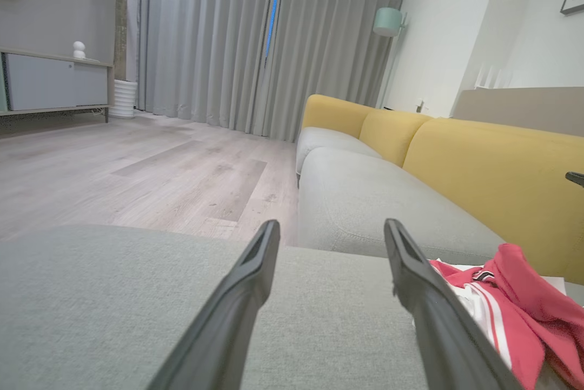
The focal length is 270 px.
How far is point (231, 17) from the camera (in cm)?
302.3
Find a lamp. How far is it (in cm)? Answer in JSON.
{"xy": [389, 21], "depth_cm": 272.5}
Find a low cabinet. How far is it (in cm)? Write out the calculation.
Position in the image: (48, 82)
Opposite edges: (48, 54), (48, 111)
Apparent span = 111 - 54 = 57 px
True span ≈ 35.2 cm
Depth = focal length × true span / apparent span = 270 × 35.2 / 57 = 166.7 cm
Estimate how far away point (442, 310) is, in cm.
6.6
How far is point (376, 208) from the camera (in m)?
0.69
